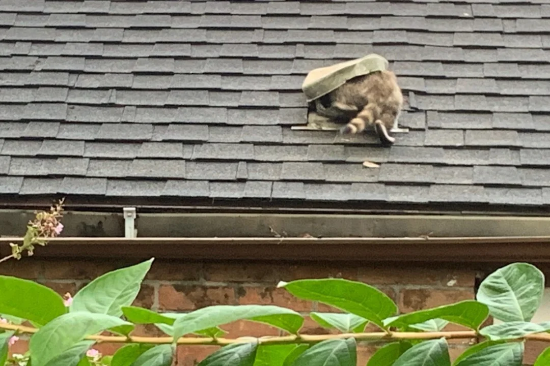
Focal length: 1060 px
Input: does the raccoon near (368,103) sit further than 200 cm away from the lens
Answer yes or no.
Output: yes
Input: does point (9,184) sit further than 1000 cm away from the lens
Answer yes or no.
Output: no
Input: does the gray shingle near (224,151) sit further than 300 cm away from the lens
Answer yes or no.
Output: yes
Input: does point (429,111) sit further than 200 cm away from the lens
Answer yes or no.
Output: yes
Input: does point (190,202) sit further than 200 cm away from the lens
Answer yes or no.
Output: yes
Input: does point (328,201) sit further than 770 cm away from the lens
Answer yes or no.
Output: no
